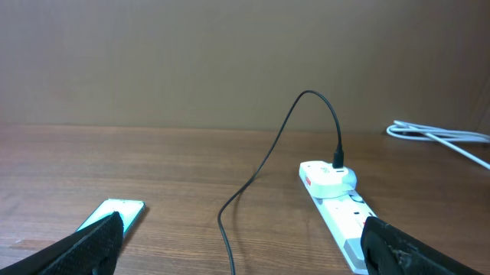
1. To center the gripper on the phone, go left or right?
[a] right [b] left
[b] left
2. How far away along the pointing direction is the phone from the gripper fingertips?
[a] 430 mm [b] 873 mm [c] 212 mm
[c] 212 mm
